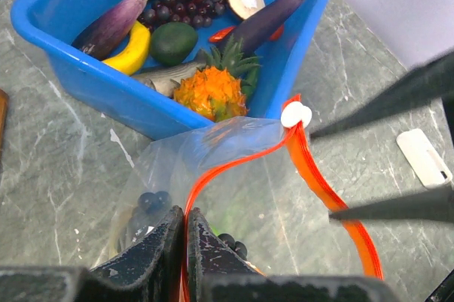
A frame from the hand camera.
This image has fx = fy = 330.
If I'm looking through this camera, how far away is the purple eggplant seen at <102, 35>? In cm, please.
43.7 cm or so.

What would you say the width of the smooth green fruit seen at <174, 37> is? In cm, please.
About 5.8 cm across.

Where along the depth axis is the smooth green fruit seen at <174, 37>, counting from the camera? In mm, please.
467 mm.

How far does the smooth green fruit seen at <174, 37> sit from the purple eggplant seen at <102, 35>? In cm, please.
I get 9.9 cm.

